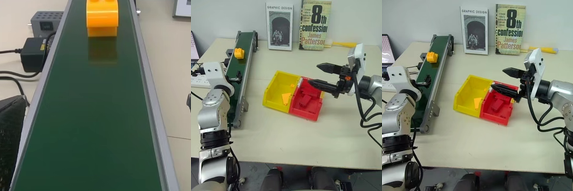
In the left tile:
Question: is the camera less than 30 cm away from the block at x=102, y=13
Answer in JSON.
Answer: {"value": true}

Question: What's the camera's distance to the point at x=85, y=19 in cm? Answer in JSON.
Answer: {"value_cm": 29.3}

Question: How far off is the point at x=61, y=133 from whoever took this picture in cm? Answer in JSON.
Answer: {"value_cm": 15.8}

